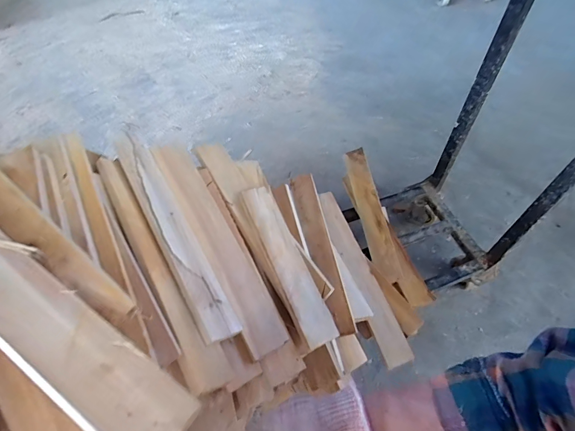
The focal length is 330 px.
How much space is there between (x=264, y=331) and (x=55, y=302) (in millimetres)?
336

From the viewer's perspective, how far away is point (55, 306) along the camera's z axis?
373 millimetres

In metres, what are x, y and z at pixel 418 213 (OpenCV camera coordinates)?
(0.518, -0.008, 1.299)

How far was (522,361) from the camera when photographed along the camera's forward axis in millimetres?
314

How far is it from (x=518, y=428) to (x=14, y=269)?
21.62 inches

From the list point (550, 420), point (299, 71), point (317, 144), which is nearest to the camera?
point (550, 420)

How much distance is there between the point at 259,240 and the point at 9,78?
221.1 centimetres

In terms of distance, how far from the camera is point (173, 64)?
6.889 feet

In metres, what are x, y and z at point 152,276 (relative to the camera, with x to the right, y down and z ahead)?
(-0.220, 0.100, 0.554)

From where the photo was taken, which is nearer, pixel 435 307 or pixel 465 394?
pixel 465 394

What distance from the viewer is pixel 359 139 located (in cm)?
164.7

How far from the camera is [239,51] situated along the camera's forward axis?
7.260 ft

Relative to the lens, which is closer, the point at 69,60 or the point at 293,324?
the point at 293,324

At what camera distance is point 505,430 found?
30.4 centimetres

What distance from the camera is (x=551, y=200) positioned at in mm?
778

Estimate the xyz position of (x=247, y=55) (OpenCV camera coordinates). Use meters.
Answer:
(-0.260, -1.047, 2.197)

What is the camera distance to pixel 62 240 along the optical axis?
0.447 metres

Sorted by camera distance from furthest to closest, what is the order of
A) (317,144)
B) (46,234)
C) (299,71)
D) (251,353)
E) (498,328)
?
(299,71) → (317,144) → (498,328) → (251,353) → (46,234)

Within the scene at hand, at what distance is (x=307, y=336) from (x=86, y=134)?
1.624 metres

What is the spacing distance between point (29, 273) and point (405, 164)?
148.5 cm

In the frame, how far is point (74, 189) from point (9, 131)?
1.630 meters

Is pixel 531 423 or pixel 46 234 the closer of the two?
pixel 531 423

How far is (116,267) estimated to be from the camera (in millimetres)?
511
